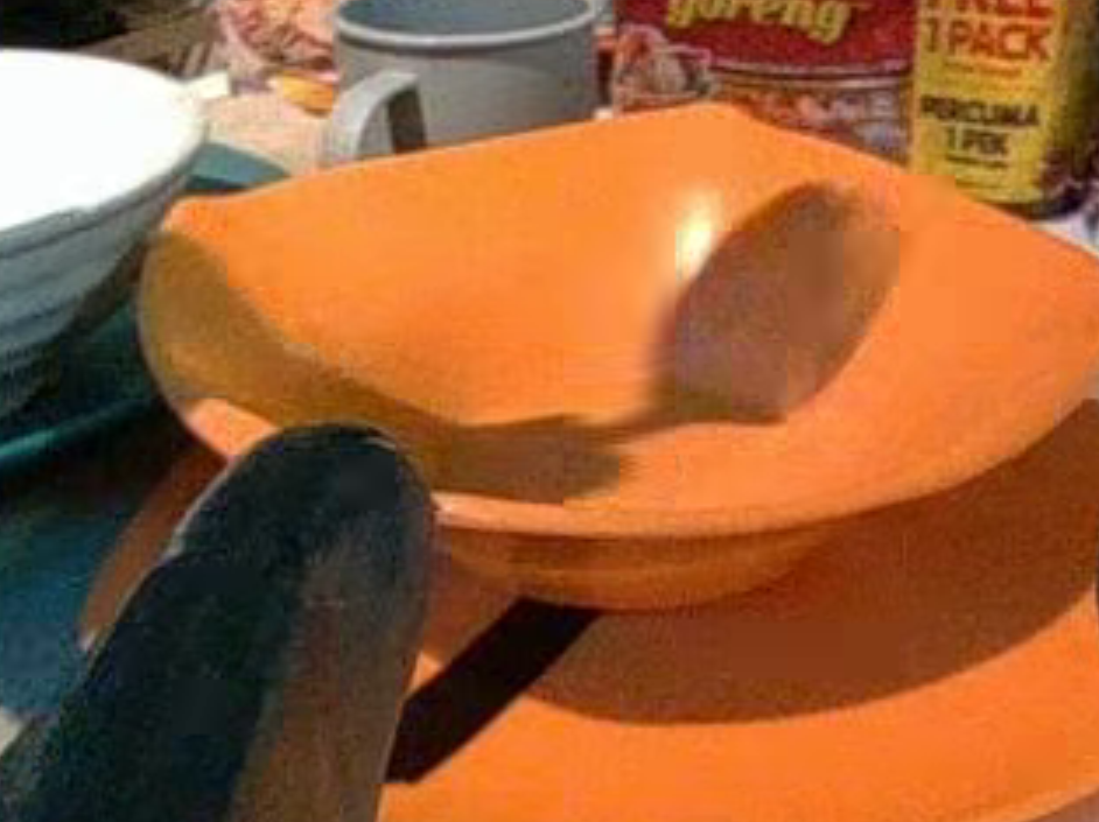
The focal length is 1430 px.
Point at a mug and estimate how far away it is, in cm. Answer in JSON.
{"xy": [460, 57], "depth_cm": 39.9}
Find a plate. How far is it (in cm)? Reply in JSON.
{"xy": [897, 704], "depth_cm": 25.6}
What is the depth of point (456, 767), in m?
0.24
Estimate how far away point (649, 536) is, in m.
0.21
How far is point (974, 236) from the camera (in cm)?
31.9
